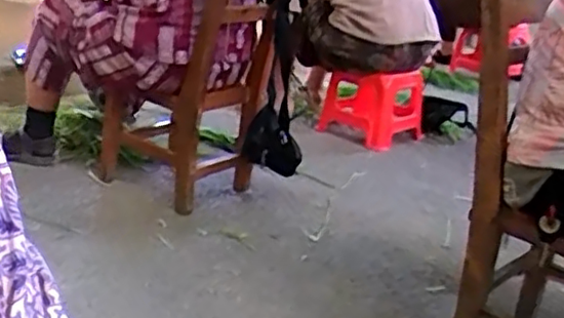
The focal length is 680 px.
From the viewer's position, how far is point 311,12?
2731 millimetres

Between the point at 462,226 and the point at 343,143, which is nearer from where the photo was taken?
the point at 462,226

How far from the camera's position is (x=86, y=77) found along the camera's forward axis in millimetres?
1710

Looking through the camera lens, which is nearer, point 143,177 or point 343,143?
point 143,177

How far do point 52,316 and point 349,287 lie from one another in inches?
50.57

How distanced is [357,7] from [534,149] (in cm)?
174.9

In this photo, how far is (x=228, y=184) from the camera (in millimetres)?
1965

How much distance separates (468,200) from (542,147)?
0.97 meters

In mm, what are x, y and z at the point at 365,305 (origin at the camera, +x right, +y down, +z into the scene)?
(173, 304, 1439)

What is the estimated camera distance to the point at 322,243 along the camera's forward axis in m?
1.70

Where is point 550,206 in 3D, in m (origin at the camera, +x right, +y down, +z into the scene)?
(0.354, 0.063, 0.932)

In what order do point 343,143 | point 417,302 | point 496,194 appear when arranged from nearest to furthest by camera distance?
point 496,194, point 417,302, point 343,143

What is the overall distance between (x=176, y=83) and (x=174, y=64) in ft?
0.16

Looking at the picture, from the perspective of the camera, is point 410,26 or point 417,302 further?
point 410,26

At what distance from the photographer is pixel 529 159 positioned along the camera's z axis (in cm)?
94.8

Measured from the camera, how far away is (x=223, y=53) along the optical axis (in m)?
1.67

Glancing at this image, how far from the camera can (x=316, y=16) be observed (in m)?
2.68

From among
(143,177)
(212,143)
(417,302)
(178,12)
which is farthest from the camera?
(212,143)

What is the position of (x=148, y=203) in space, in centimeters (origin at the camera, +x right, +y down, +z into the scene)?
(-35.8, 11.9, 181.4)

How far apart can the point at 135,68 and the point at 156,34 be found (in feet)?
0.33

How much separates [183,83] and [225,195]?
395 mm

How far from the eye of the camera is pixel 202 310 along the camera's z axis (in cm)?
131.2

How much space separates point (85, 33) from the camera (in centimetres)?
172.0
